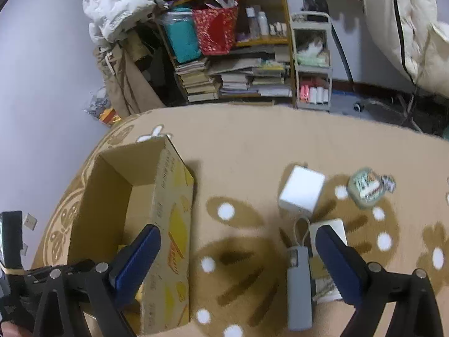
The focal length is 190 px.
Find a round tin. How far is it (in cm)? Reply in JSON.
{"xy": [367, 190], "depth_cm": 22.7}
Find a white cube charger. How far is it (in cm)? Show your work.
Position in the image: (301, 190)
Endpoints: (292, 213), (310, 169)
Size in the image = √((310 − 292)² + (213 − 169)²) = 48 px
True size ≈ 6.9 cm
Depth = focal length × true size ÷ size in the image = 190 × 6.9 ÷ 48 = 27.3 cm
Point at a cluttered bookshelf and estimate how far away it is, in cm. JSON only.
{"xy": [239, 68], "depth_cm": 94.2}
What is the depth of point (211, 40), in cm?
75.1
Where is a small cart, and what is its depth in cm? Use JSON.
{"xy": [311, 68], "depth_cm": 78.6}
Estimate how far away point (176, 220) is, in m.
0.24
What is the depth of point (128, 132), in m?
0.51
